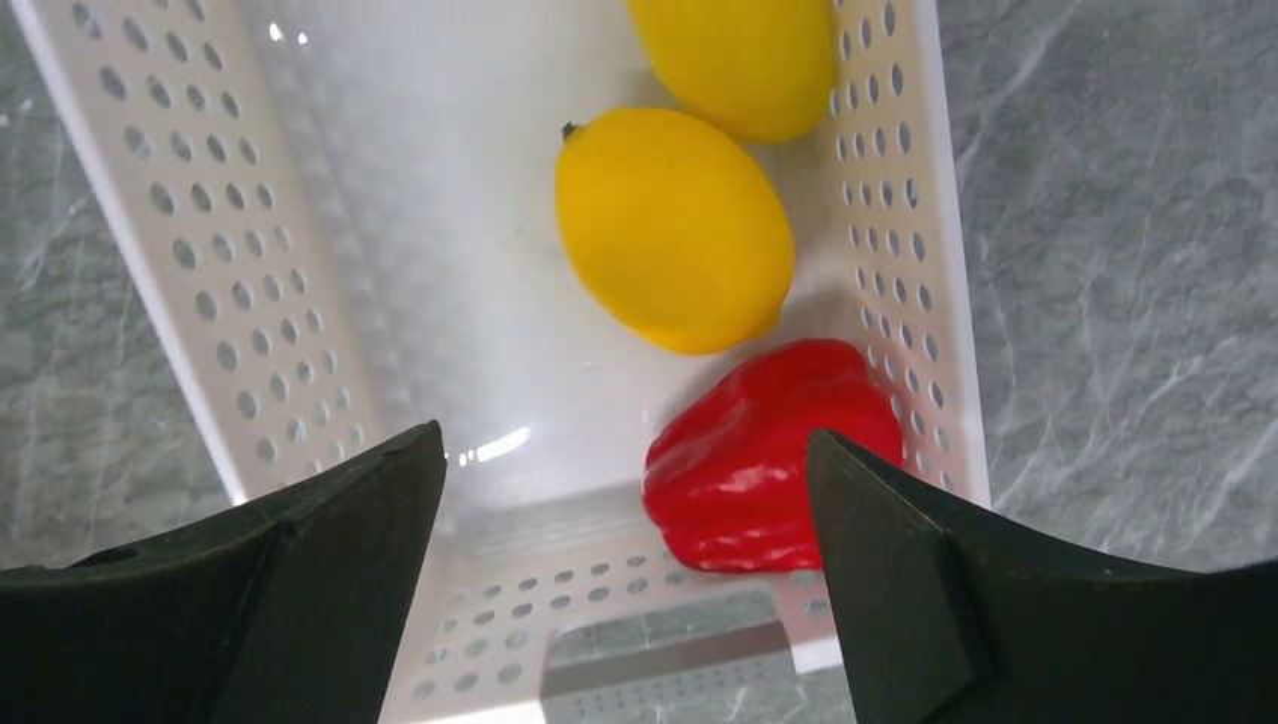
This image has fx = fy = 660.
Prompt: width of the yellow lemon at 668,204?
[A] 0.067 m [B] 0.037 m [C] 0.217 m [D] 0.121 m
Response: [A]

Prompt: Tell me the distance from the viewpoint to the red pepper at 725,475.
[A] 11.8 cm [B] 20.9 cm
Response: [B]

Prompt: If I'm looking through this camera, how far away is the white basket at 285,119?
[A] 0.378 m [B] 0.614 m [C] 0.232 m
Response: [C]

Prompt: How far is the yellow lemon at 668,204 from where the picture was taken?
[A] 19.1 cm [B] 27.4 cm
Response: [A]

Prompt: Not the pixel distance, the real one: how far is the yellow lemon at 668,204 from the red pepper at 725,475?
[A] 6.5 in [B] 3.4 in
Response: [B]

